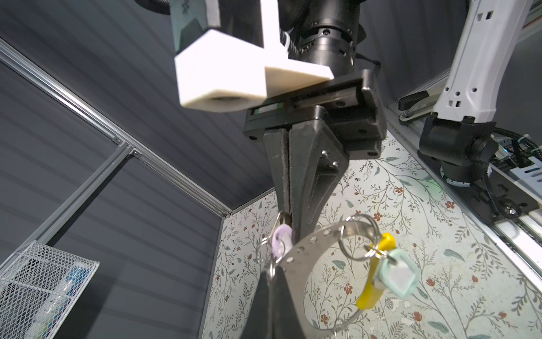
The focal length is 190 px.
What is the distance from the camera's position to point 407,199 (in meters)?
0.42

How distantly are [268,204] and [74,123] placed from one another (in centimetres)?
65.1

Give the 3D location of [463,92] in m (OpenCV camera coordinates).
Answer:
(0.287, -0.108, 0.282)

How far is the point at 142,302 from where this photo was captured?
1.685 feet

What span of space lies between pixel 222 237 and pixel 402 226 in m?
0.63

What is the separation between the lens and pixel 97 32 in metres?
0.48

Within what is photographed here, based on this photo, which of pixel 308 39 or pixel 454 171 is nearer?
pixel 308 39

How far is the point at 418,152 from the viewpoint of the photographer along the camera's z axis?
0.46 m

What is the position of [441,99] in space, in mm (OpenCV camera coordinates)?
(278, -108, 311)

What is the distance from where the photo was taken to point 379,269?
0.345 feet

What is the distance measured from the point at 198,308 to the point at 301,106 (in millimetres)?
729

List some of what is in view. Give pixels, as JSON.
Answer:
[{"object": "keyring", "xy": [310, 241]}, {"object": "mint-headed key", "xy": [396, 275]}]

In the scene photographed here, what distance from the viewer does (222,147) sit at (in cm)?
70.2

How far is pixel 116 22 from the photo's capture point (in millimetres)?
473

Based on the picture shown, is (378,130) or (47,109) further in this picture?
(47,109)

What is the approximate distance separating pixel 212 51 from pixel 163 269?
2.285 ft

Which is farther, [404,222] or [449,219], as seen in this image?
[404,222]

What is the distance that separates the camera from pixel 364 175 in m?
0.53
